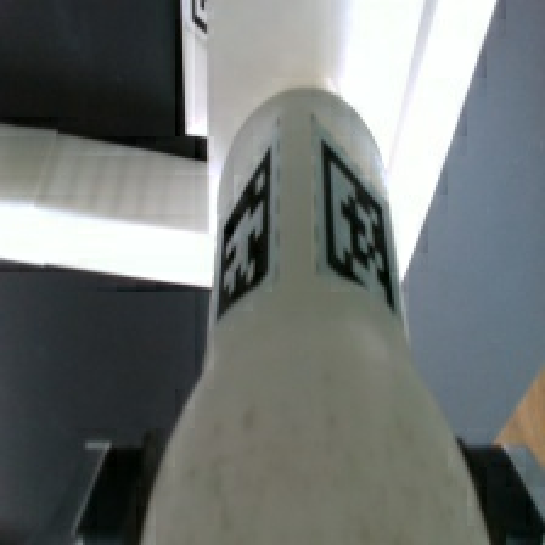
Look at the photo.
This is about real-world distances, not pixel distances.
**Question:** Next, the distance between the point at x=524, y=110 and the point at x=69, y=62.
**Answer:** Around 216 mm, point to point.

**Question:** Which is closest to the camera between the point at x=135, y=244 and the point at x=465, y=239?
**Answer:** The point at x=135, y=244 is closer.

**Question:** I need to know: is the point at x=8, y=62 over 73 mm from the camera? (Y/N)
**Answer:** Y.

